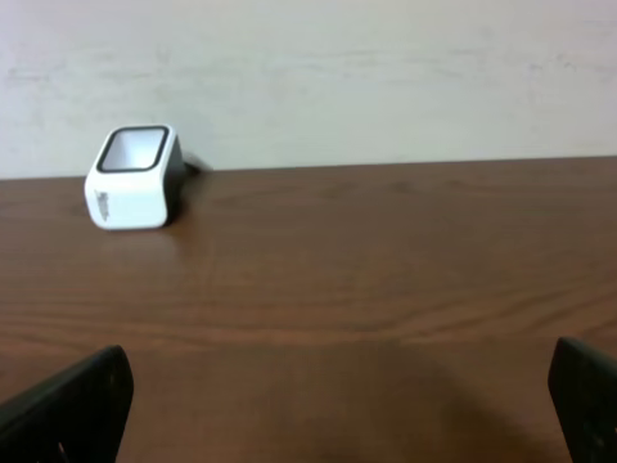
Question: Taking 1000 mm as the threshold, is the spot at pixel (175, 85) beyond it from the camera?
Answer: No

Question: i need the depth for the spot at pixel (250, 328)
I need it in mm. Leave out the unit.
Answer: 343

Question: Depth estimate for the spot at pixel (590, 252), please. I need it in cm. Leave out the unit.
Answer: 39.1

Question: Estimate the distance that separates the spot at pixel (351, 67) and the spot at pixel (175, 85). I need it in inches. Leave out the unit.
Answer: 9.3

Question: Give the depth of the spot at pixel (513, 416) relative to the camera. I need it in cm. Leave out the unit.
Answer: 25.5

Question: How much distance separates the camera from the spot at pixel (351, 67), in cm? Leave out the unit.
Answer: 54.5

